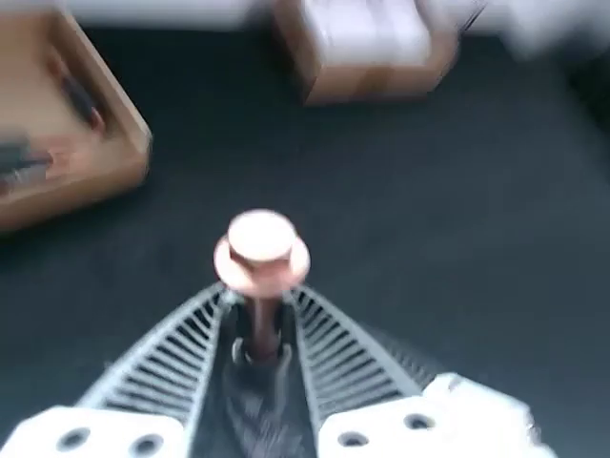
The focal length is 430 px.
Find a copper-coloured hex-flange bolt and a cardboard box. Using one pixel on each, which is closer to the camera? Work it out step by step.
Copper-coloured hex-flange bolt: pixel (261, 257), depth ≈ 10.0 cm
Cardboard box: pixel (36, 112), depth ≈ 30.4 cm
Depths: 10.0 < 30.4
Closer to the camera: copper-coloured hex-flange bolt
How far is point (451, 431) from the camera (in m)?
0.072
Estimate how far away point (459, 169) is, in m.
0.447
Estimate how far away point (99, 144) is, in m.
0.310
